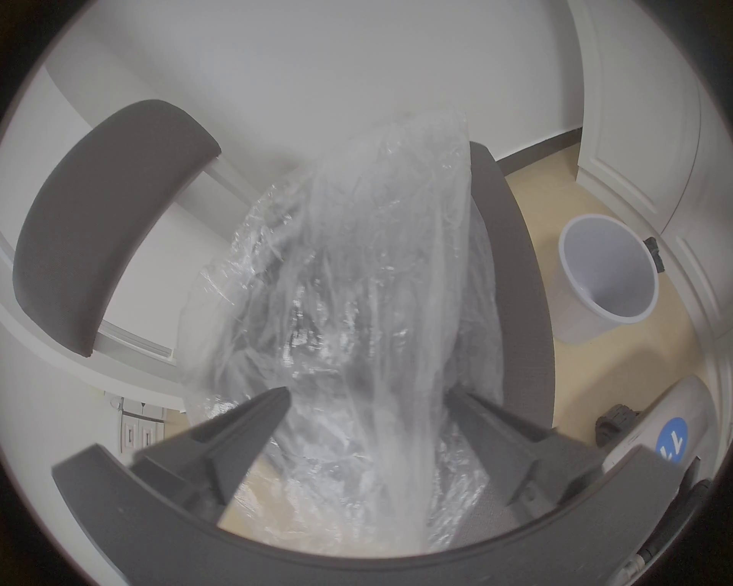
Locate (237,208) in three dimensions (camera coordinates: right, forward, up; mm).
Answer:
(-246, 321, 165)

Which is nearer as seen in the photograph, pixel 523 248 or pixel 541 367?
pixel 541 367

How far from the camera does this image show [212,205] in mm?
287

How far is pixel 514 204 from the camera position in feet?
0.45

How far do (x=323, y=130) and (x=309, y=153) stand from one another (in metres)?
0.08

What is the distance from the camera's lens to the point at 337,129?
439 millimetres

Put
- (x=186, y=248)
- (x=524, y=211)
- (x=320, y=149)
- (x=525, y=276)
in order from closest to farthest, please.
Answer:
1. (x=525, y=276)
2. (x=186, y=248)
3. (x=320, y=149)
4. (x=524, y=211)

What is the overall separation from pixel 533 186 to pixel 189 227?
3.537ft

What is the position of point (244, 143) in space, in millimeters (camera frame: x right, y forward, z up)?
(-320, 392, 398)

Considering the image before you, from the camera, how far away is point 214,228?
29.9 cm

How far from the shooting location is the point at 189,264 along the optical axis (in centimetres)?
32.3

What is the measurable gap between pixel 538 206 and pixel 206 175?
96.2 centimetres

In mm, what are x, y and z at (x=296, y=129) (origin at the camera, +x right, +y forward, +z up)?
(-179, 410, 431)

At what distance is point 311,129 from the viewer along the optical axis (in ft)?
1.38

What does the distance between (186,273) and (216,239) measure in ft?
0.42

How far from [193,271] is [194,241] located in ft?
0.28

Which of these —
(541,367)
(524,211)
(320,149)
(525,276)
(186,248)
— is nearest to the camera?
(541,367)

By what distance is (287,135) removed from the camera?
16.29 inches

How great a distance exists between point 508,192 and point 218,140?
63.8cm

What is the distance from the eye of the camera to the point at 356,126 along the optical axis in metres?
0.44

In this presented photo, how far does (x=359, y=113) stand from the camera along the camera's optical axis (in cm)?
41.3

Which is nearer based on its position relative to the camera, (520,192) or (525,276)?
(525,276)

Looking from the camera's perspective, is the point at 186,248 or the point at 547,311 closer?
the point at 547,311
